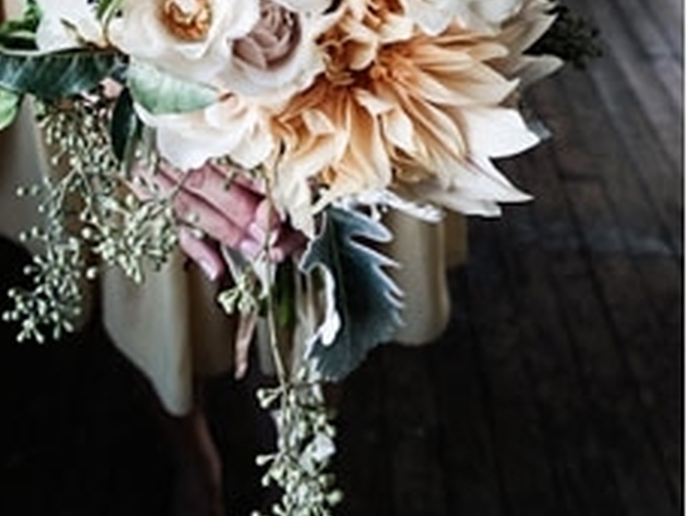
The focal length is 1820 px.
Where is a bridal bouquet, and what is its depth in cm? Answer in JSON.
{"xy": [261, 49], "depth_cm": 86.8}
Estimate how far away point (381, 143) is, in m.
0.904
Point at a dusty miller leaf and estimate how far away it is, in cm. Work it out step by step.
Location: (354, 291)
Edge pixels: (351, 212), (354, 369)
Size in the image = sqrt((354 - 351)**2 + (369 - 212)**2) = 157 px
Physical size ~ 8.3 cm
Depth = focal length * physical size / size in the image = 1820 * 8.3 / 157 = 96.2 cm
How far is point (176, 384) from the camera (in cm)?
141.3
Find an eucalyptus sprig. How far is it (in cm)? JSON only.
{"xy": [300, 472], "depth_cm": 96.5}
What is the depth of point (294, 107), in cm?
89.7
